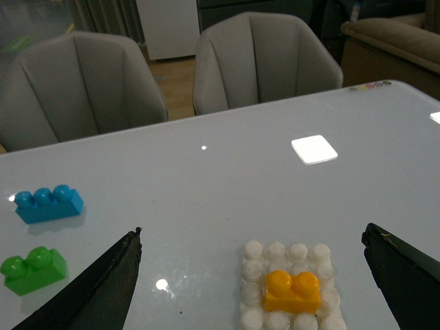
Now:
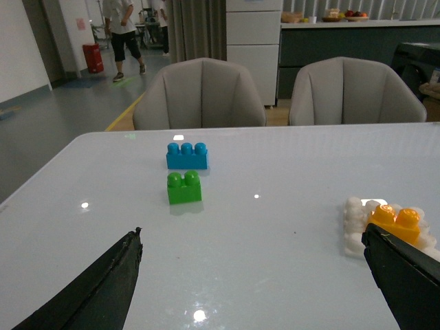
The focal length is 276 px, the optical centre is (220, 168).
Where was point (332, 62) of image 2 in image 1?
[237, 21]
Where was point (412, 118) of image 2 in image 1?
[329, 80]
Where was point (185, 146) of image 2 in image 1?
[40, 195]
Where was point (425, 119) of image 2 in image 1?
[342, 83]
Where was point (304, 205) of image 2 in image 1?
[198, 256]
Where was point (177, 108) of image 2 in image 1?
[55, 105]
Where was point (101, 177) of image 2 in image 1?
out of view
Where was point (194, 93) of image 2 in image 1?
[73, 83]
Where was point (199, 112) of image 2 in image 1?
[87, 106]
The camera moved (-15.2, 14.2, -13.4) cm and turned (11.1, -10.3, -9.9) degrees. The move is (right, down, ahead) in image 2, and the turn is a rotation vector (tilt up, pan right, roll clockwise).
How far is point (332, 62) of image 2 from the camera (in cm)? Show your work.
Match in image 1: (237, 21)
Lens distortion: small
With the camera's turn undone = (237, 21) rotated by (-11.1, 10.3, 9.9) degrees = (304, 89)
Parallax in x = 304 − 332 = -28 px
Pixels from centre = 304 − 220 = 84 px
Depth = (focal length × move right − pixels from centre × move ahead) ÷ parallax = (276 × (-15.2) − 84 × (-13.4)) ÷ (-28) = (-4195.2 − (-1125.6)) ÷ (-28) = -3069.6 ÷ (-28) = 109.6 cm
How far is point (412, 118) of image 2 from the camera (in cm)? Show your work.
Match in image 1: (329, 80)
Lens distortion: small
With the camera's turn undone = (329, 80) rotated by (-11.1, 10.3, 9.9) degrees = (396, 156)
Parallax in y = 156 − 118 = 38 px
Pixels from centre = 156 − 168 = -12 px
Depth = (focal length × move down − pixels from centre × move ahead) ÷ parallax = (276 × 14.2 − (-12) × (-13.4)) ÷ 38 = (3919.2 − 160.8) ÷ 38 = 3758.4 ÷ 38 = 98.9 cm
